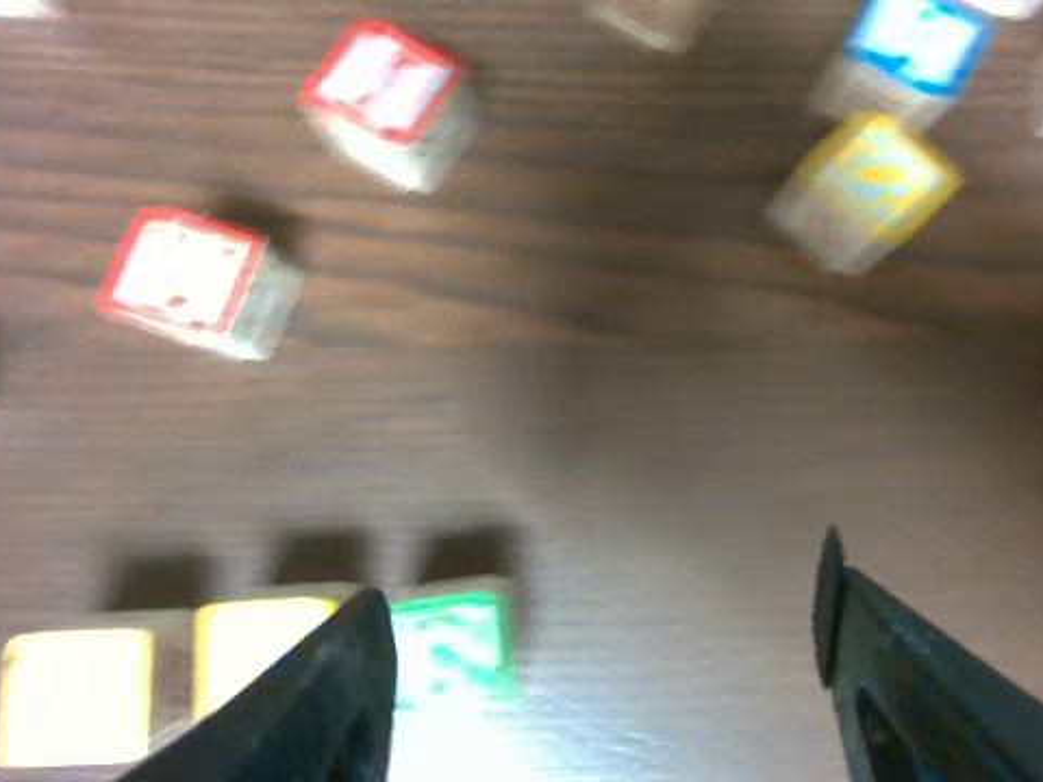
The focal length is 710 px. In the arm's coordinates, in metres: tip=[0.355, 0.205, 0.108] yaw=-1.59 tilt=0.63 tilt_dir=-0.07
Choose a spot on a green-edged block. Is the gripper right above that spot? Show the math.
Green-edged block: pixel (453, 622)
Spot straight below the gripper: (579, 586)
Error right in the image ≈ -0.032 m
Error up in the image ≈ -0.007 m
Image right, in the arm's axes = (cos(yaw), sin(yaw)) = (cos(-1.59), sin(-1.59)) = (-0.019, -1.000)
Image up, in the arm's axes = (-sin(yaw), cos(yaw)) = (1.000, -0.019)
Move = error right × image right + error up × image up = -0.032 × (-0.019, -1.000) + (-0.007) × (1.000, -0.019) = (-0.006, 0.032) m
Goal = tip + move = (0.355, 0.205) + (-0.006, 0.032) = (0.349, 0.237) m
Length of the move = √((-0.006)² + 0.032²) = 0.033 m
Lined up (within 0.02 m)? 0.033 ≥ 0.02, so no
